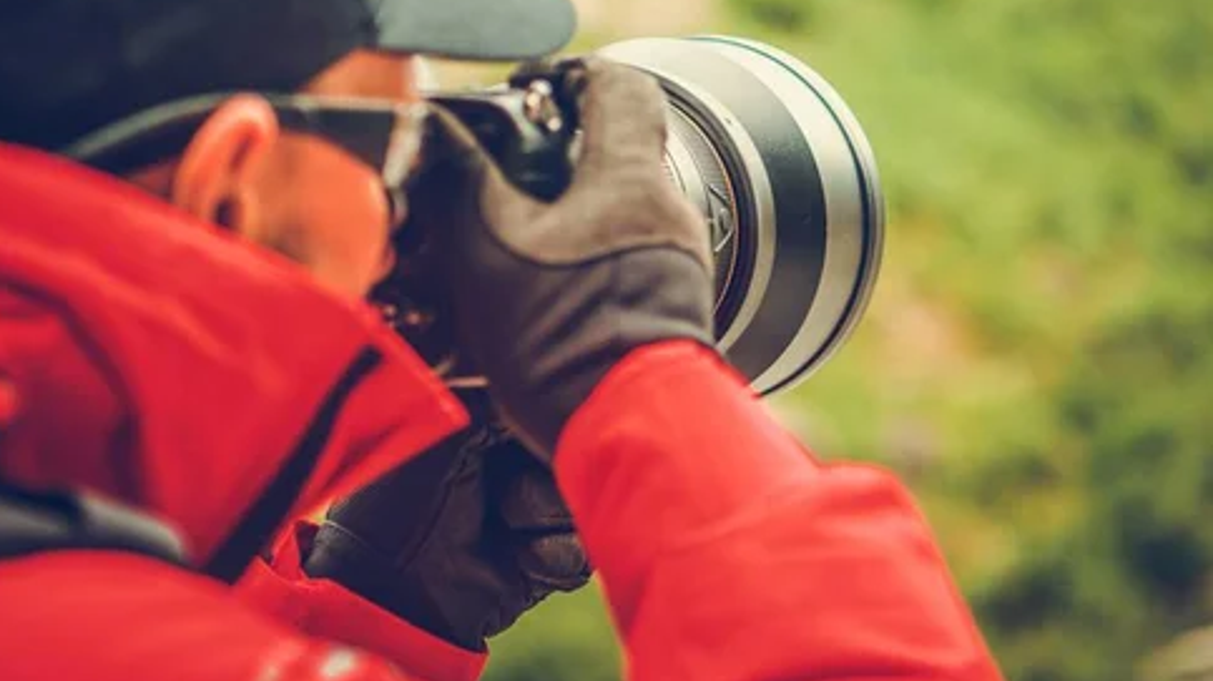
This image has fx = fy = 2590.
1. How wide must the gripper open to fit around the camera at (727, 172)?
[A] 3.0 in [B] 1.6 in [C] 5.7 in
[C]
2. need width of the black glove at (571, 255)
[A] 4.1 in [B] 8.3 in
[A]
